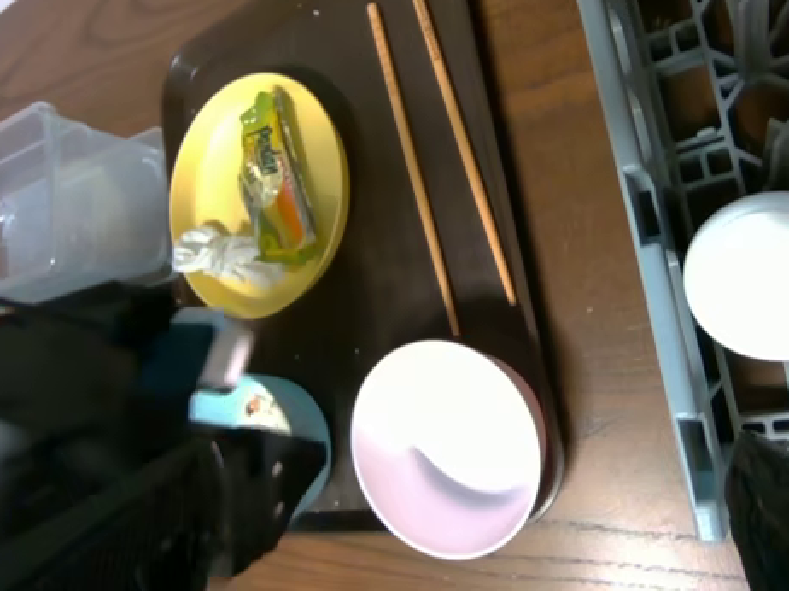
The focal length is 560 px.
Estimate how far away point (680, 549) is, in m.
0.289
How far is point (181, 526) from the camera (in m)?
0.081
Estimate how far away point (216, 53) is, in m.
0.464
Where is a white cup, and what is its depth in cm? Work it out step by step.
Location: (786, 275)
Opposite edges: (787, 192), (787, 362)
Span in the image = 362 − 192 = 170 px
Real span ≈ 6.0 cm
Depth = focal length × real span ÷ span in the image = 560 × 6.0 ÷ 170 = 19.8 cm
